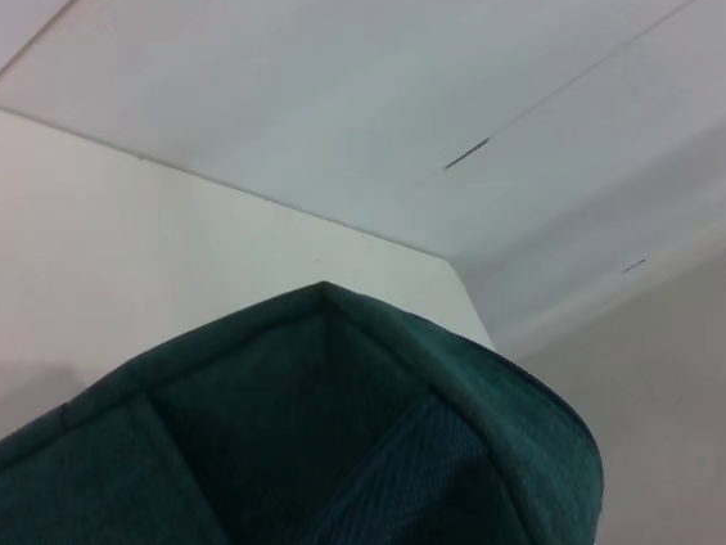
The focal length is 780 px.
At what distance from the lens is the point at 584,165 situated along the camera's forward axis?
0.803 m

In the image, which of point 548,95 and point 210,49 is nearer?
point 210,49

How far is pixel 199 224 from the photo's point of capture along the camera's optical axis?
510 mm

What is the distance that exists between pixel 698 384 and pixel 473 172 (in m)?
1.076

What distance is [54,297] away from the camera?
373mm

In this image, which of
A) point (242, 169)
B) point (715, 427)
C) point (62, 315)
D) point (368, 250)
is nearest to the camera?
point (62, 315)

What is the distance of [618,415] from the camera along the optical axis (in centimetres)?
162.8

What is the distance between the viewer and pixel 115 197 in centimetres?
45.1

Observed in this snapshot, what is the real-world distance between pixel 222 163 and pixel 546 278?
2.369 ft

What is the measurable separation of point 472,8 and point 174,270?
242mm

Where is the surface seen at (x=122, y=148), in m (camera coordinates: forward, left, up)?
(0.476, 0.146, 0.075)

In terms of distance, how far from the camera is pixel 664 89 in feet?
2.325

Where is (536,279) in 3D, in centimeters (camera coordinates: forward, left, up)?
(113.7, -25.1, -1.0)

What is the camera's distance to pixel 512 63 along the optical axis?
563mm

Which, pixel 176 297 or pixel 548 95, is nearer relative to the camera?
pixel 176 297

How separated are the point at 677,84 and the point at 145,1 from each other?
1.674 ft

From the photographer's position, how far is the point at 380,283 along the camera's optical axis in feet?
2.340

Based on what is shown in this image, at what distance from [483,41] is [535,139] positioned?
0.189 metres

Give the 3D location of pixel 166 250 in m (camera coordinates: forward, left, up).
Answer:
(0.466, 0.117, 0.013)

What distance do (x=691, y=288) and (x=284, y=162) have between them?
124.0 cm

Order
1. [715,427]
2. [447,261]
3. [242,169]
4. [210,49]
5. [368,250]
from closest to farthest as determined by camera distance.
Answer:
1. [210,49]
2. [242,169]
3. [368,250]
4. [447,261]
5. [715,427]

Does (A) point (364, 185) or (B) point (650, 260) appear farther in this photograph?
(B) point (650, 260)

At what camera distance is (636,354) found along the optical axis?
1.615 meters
